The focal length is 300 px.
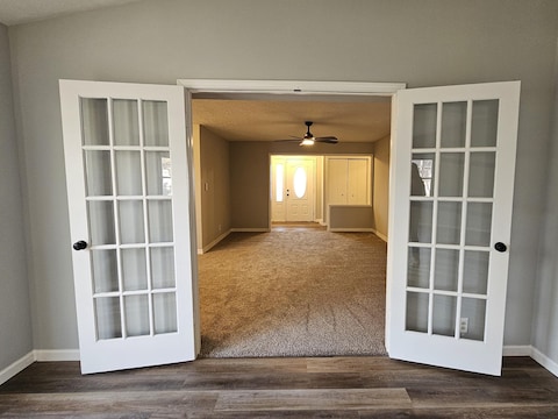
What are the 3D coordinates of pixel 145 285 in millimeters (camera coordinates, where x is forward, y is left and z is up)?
(2405, 1004, -584)

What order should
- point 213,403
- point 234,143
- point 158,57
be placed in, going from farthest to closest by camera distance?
point 234,143, point 158,57, point 213,403

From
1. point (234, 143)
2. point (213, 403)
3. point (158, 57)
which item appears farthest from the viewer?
point (234, 143)

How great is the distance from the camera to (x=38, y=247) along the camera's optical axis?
248cm

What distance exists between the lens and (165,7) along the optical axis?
7.50ft

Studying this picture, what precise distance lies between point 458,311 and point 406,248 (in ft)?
2.03

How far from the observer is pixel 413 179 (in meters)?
2.20

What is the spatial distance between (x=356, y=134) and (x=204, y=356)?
19.1ft

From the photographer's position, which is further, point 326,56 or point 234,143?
point 234,143

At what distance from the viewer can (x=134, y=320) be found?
243 cm

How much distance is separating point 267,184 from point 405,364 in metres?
6.60

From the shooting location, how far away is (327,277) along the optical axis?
14.1 ft

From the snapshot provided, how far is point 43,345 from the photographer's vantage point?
255 cm

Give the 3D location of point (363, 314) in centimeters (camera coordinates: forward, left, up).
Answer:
(304, -89, -109)

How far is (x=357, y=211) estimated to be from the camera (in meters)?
8.30

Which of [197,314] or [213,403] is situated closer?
[213,403]

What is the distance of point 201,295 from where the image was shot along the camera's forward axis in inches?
149

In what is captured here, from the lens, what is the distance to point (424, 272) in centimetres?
225

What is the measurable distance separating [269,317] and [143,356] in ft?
3.83

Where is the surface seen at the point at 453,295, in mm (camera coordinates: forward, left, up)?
(2149, -1333, -649)

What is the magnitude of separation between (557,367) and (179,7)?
3811mm

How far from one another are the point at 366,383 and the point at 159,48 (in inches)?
112

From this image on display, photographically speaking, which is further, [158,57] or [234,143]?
[234,143]
